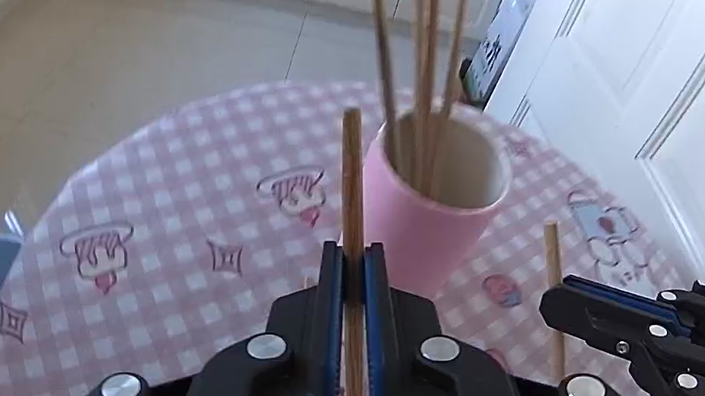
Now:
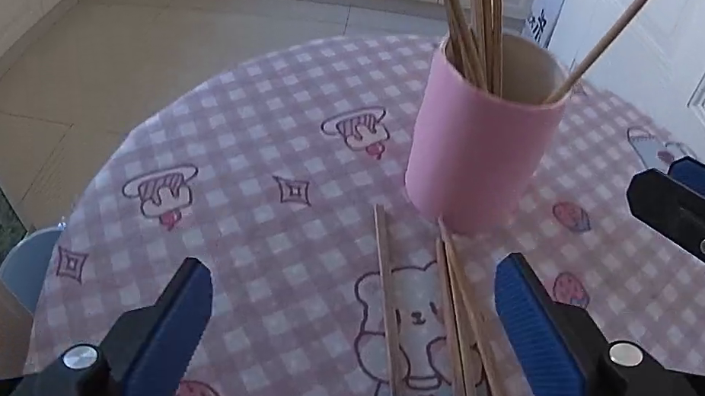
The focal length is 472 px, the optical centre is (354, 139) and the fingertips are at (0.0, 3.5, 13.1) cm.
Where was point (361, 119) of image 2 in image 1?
[297, 180]
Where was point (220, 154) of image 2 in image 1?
[155, 214]
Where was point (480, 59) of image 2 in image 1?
[416, 152]
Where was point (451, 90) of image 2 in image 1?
[385, 187]
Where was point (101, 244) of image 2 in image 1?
[40, 304]
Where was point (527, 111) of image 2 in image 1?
[460, 215]
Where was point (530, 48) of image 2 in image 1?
[472, 133]
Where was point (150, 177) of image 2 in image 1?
[86, 235]
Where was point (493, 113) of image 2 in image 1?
[426, 215]
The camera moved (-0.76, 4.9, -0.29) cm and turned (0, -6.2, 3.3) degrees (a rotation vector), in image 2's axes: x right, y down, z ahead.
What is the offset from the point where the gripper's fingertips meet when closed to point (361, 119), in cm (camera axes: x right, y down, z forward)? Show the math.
In image 1: (297, 180)
Lens distortion: small
With the camera's turn undone = (297, 180) rotated by (0, 6.2, -3.3) degrees = (351, 181)
Disparity in y = 181 − 119 = 62 px
Pixels from centre = 181 − 139 = 42 px
Depth = (focal length × move down − pixels from centre × move ahead) ÷ disparity = (472 × 4.9 − 42 × (-0.29)) ÷ 62 = (2312.8 − (-12.18)) ÷ 62 = 2324.98 ÷ 62 = 37.5 cm
Right of the camera = (x − centre x) × depth ÷ focal length = (361 − 354) × 37.5 ÷ 472 = 0.6 cm
Down from the camera = (y − centre y) × depth ÷ focal length = (119 − 139) × 37.5 ÷ 472 = -1.6 cm
From the fingertips = (right, down, depth) − fingertips = (0.6, -1.6, 37.5) − (0.0, 3.5, 13.1) = (0.6, -5.1, 24.4) cm
Is that point where the fingertips would close? no
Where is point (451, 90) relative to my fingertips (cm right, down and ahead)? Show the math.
In image 1: (385, 187)
Lens distortion: small
With the camera's turn undone = (385, 187) rotated by (0, 6.2, -3.3) degrees = (440, 184)
Disparity in y = 184 − 90 = 94 px
Pixels from centre = 184 − 139 = 45 px
Depth = (focal length × move down − pixels from centre × move ahead) ÷ disparity = (472 × 4.9 − 45 × (-0.29)) ÷ 94 = (2312.8 − (-13.05)) ÷ 94 = 2325.85 ÷ 94 = 24.7 cm
Right of the camera = (x − centre x) × depth ÷ focal length = (451 − 354) × 24.7 ÷ 472 = 5.1 cm
Down from the camera = (y − centre y) × depth ÷ focal length = (90 − 139) × 24.7 ÷ 472 = -2.6 cm
From the fingertips = (right, down, depth) − fingertips = (5.1, -2.6, 24.7) − (0.0, 3.5, 13.1) = (5.1, -6.1, 11.6) cm
Is that point where the fingertips would close? no
